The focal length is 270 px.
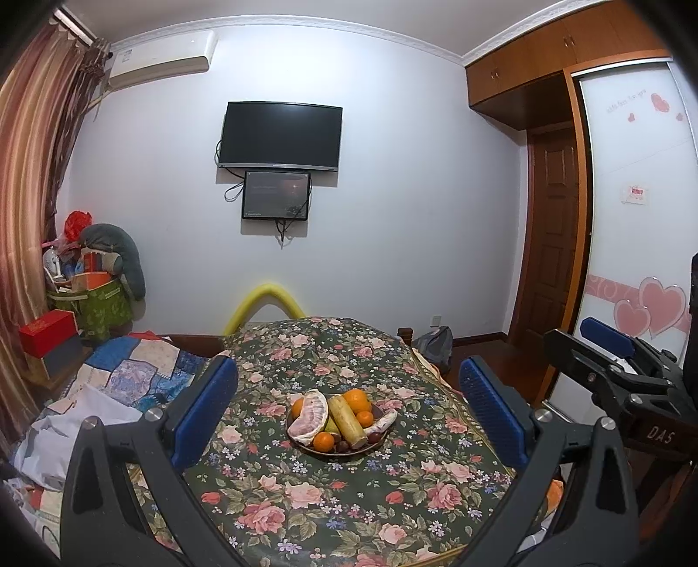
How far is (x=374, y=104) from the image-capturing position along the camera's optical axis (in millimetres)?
1543

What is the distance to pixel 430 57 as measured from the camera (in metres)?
1.535

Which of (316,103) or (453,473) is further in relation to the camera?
(316,103)

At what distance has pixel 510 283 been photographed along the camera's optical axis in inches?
86.84

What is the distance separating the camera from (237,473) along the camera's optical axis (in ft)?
1.006

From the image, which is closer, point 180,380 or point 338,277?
point 180,380

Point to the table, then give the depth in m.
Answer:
(306, 497), 0.288 m

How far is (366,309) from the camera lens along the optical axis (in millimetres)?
1857

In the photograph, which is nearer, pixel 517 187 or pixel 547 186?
pixel 547 186

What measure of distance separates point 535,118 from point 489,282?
1526mm

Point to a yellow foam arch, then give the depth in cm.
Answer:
[266,297], 164.3 cm

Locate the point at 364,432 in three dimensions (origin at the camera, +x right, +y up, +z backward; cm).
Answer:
(2.4, -25.9, -40.9)

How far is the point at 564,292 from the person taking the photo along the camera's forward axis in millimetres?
1615

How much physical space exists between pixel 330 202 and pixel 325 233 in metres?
0.198

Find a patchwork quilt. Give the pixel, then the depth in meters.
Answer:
(131, 375), 0.687 meters

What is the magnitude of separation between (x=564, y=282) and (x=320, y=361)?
199.4 centimetres

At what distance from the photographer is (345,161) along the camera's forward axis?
159.2cm

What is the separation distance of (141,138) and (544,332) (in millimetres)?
3377

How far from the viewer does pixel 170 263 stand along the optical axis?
4.686 ft

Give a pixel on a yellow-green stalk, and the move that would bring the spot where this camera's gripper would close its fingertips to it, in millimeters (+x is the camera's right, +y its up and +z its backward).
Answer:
(347,421), offset (-4, -206, -288)

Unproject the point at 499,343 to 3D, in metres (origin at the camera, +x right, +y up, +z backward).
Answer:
(1.427, -0.587, -2.238)
